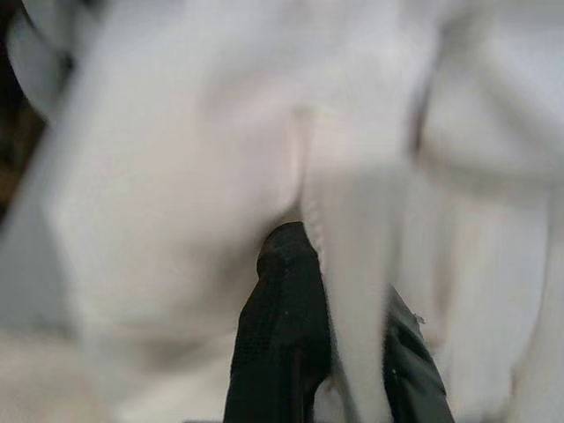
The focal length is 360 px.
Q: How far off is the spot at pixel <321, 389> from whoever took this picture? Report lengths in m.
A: 0.059 metres
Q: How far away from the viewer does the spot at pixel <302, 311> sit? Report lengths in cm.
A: 6.1 centimetres
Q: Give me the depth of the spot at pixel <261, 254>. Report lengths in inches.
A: 2.8 inches
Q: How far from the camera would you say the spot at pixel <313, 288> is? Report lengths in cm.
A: 6.5 centimetres
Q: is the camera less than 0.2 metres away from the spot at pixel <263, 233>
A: yep
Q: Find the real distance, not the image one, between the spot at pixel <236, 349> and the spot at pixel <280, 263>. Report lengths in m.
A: 0.017 metres
